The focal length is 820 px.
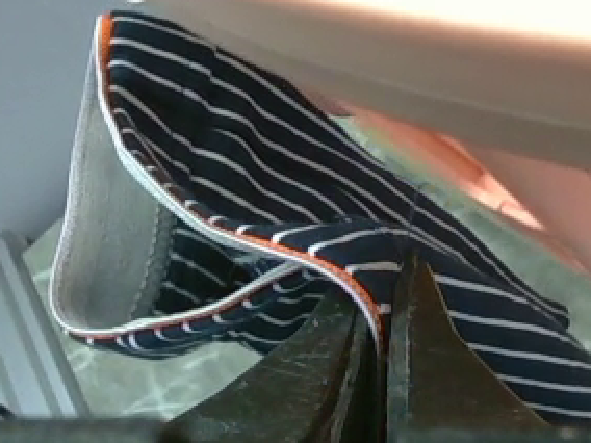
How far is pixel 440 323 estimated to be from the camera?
109 millimetres

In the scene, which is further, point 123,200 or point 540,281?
point 540,281

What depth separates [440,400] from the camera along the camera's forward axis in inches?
3.26

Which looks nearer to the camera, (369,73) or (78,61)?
(369,73)

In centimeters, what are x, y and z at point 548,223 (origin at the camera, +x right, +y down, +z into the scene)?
(3.0, 0.0, 9.4)

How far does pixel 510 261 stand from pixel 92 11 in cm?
34.1

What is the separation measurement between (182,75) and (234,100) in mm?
11

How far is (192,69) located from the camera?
16.8cm

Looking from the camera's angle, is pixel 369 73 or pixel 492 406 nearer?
pixel 369 73

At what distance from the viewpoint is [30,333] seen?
0.655m

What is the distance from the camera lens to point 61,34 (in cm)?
59.9

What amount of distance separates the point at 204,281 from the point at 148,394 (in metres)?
0.436

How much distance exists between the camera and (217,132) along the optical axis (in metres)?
0.167

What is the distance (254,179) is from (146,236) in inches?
0.94

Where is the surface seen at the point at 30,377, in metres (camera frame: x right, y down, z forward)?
(-0.192, 0.114, 0.639)

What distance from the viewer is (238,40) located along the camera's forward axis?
69 millimetres

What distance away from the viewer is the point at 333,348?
100 mm

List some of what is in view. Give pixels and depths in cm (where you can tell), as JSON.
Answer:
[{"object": "cloth", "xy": [238, 165], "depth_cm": 16.5}, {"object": "ring", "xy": [569, 61]}]
